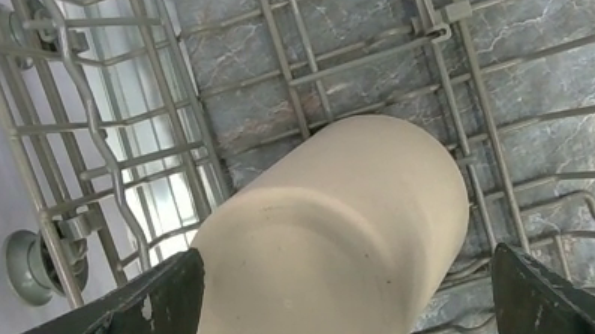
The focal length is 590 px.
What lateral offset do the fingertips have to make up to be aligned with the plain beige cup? 0.5 cm left
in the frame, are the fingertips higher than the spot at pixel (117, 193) no
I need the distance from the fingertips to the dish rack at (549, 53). about 16.3 cm
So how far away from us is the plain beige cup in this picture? about 14.7 cm
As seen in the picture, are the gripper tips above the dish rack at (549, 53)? no
